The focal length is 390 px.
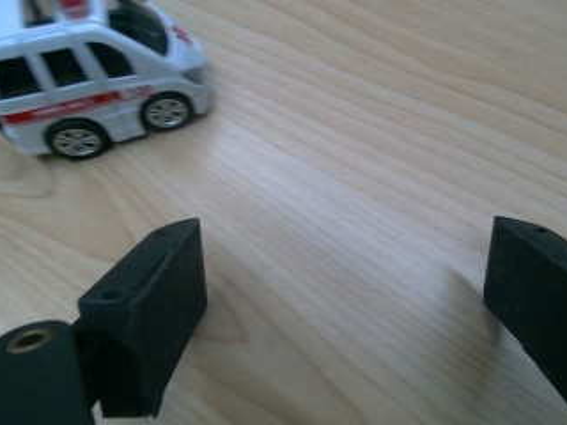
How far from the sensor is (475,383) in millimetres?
93

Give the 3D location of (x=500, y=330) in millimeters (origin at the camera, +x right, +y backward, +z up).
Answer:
(58, -99, -32)

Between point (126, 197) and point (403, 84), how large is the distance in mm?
107

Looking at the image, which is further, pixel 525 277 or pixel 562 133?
pixel 562 133

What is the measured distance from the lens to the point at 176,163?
130mm

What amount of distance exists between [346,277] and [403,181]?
1.52 inches

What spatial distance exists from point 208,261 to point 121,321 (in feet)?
0.173

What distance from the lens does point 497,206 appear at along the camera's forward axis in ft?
0.385

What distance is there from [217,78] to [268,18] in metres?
0.042

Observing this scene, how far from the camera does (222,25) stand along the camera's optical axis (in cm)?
16.6

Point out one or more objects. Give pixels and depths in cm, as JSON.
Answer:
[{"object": "toy ambulance", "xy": [84, 75], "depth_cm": 11.4}]

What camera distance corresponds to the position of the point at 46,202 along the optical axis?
12.4 cm

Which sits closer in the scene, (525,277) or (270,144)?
(525,277)

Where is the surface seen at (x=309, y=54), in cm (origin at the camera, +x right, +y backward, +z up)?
(1.1, -15.5, 6.4)

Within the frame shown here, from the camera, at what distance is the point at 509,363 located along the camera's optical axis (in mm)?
95

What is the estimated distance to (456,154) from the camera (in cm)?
12.8

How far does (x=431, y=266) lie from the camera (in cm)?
10.9

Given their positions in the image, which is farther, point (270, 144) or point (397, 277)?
point (270, 144)
